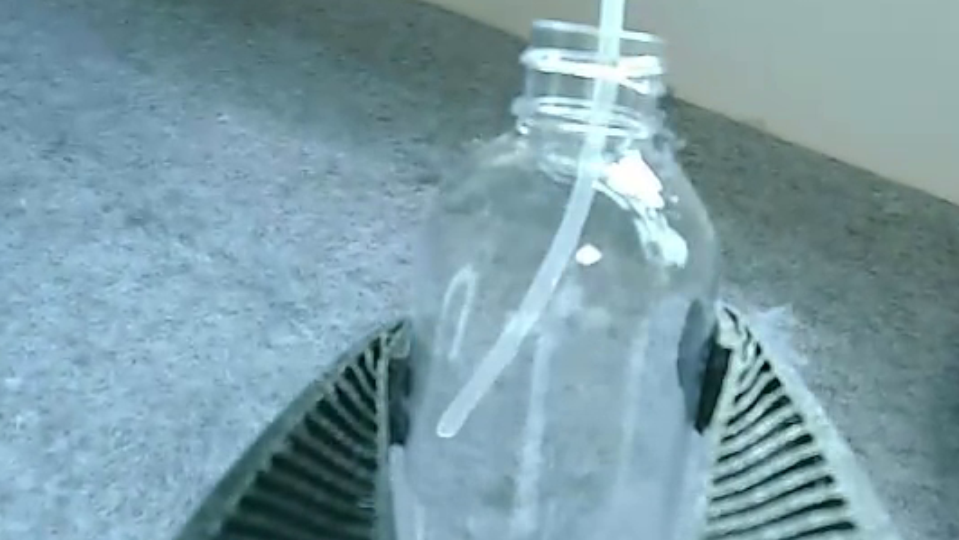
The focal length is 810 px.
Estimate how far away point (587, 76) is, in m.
0.11
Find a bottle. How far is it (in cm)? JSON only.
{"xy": [558, 502], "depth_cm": 11.9}
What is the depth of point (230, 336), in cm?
30.7
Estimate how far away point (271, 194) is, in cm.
38.9
